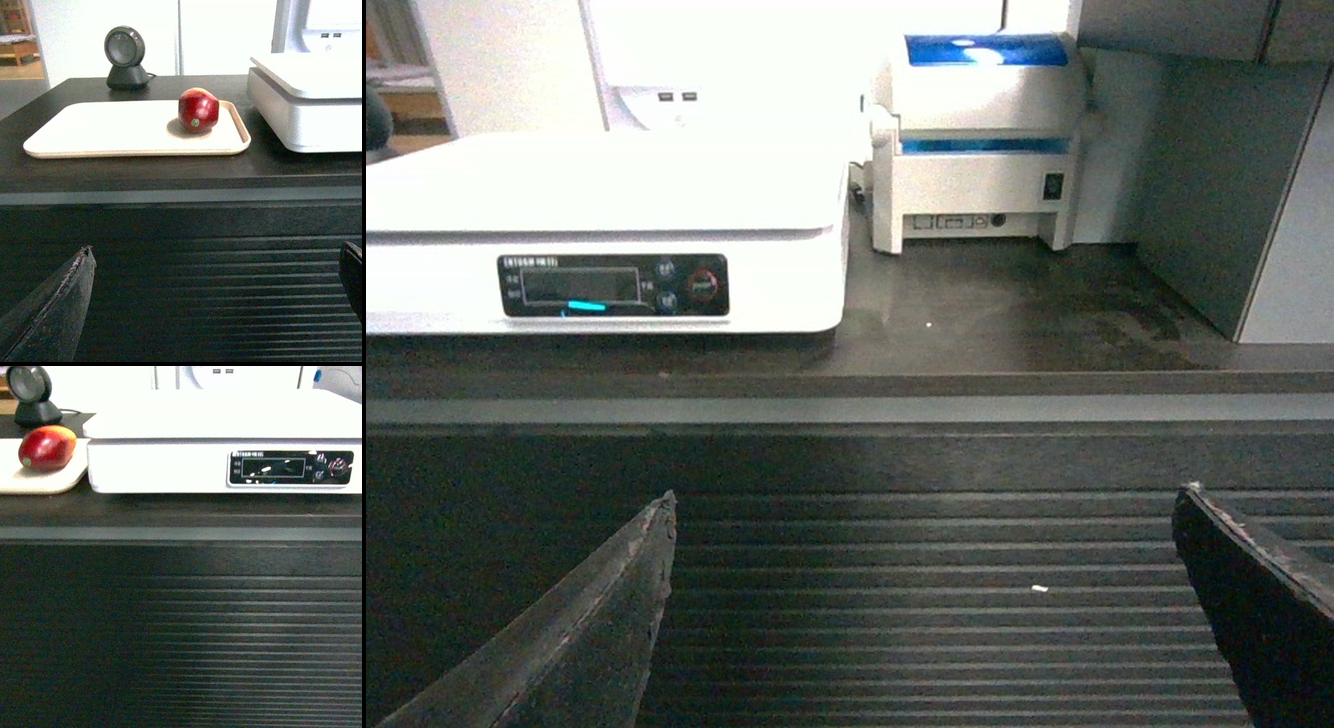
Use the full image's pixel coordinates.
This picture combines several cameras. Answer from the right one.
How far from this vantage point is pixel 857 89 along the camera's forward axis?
0.631 meters

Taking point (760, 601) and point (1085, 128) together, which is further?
point (1085, 128)

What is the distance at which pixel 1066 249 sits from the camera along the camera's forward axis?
0.531 m

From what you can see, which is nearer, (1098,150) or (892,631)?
(892,631)

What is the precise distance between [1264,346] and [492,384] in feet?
1.504

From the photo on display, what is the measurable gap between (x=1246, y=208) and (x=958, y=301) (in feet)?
0.601

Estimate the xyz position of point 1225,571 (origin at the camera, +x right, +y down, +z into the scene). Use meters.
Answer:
(0.052, 0.027, 0.085)

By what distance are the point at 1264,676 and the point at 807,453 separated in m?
0.303

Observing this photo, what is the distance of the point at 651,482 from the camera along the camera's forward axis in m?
0.377

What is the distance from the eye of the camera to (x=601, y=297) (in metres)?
0.337

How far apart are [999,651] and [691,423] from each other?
0.931 ft

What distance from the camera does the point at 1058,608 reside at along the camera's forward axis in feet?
1.425

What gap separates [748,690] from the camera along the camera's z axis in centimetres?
46.4

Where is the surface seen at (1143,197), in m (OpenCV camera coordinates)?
(0.240, -0.152, 0.509)

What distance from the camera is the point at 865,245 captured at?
0.546 metres

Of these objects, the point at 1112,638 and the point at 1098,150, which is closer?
the point at 1112,638

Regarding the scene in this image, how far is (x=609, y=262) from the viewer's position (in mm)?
332
